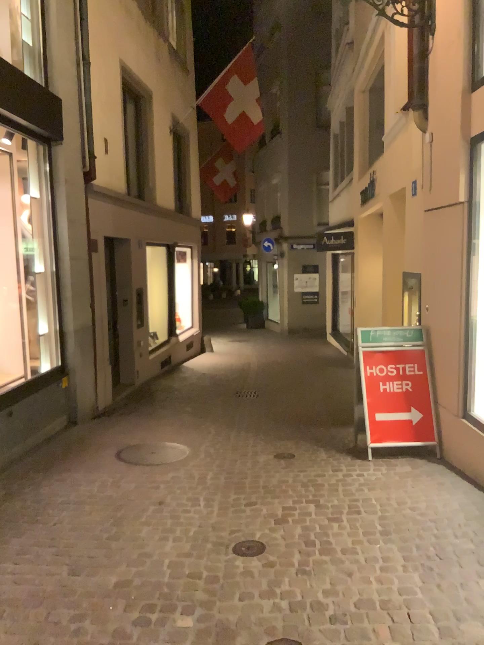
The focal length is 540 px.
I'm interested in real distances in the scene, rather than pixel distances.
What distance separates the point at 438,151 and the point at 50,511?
4.03 meters

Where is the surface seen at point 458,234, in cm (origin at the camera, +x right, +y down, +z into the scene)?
(174, -65, 432)

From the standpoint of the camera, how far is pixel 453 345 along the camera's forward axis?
14.7 feet

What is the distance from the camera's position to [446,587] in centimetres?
274

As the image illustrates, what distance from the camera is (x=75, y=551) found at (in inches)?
127

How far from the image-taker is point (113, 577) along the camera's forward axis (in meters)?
2.95

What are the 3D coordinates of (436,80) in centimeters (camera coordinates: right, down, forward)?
(155, -186, 429)

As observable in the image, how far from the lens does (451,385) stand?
4.52 meters

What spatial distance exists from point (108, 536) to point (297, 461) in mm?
1890

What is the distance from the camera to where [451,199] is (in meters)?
4.32

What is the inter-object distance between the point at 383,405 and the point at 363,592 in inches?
90.5

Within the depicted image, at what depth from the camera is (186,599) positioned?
2750 mm

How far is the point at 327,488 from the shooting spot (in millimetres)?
4090

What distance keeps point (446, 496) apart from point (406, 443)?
1.02 m

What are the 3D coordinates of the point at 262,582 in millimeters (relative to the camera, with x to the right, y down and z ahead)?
(113, 1421, 2881)

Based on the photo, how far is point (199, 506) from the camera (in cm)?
386

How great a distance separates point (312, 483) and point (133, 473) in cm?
149
